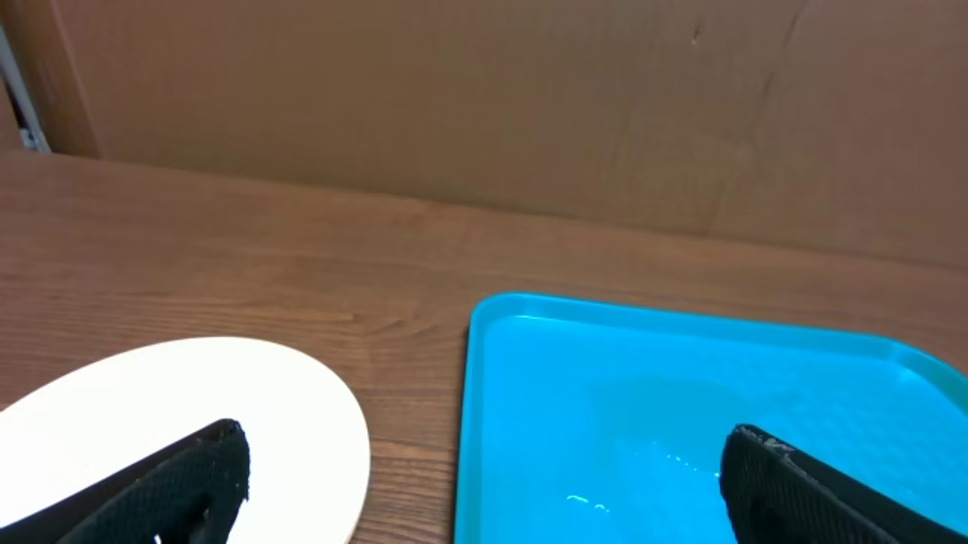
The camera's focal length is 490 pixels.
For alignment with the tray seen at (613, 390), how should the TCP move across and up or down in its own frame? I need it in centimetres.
9 centimetres right, 16 centimetres down
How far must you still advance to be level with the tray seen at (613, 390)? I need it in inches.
About 8 inches
